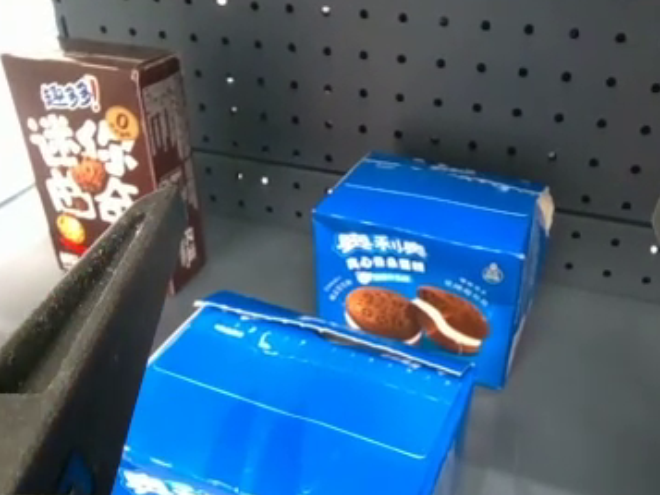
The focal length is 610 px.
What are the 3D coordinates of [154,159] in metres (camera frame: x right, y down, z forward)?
(-0.096, -0.049, 0.342)

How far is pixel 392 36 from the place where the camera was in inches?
14.14

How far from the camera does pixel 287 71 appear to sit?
39.7 cm

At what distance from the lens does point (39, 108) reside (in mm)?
357

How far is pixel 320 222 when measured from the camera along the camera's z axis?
0.310 metres

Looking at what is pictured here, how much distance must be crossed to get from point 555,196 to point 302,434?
26.0 centimetres

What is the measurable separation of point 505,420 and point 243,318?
0.525ft

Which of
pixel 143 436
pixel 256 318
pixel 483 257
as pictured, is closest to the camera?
pixel 143 436

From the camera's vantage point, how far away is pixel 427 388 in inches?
7.50

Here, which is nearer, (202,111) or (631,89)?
(631,89)

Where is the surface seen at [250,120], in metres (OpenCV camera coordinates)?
(-0.054, -0.089, 0.429)

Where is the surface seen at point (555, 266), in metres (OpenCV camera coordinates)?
(0.151, 0.013, 0.393)

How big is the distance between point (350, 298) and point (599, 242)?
16.9 centimetres

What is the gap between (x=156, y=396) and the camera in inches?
7.75

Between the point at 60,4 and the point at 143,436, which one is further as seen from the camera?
the point at 60,4

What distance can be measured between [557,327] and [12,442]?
1.123ft

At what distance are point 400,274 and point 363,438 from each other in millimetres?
140

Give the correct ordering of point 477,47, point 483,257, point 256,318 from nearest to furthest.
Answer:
1. point 256,318
2. point 483,257
3. point 477,47

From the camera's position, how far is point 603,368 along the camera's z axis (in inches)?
13.12

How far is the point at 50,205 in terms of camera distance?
40.3 cm

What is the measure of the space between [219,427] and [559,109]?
269mm

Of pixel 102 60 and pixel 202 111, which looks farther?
pixel 202 111

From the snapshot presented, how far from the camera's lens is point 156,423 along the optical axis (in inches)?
7.43
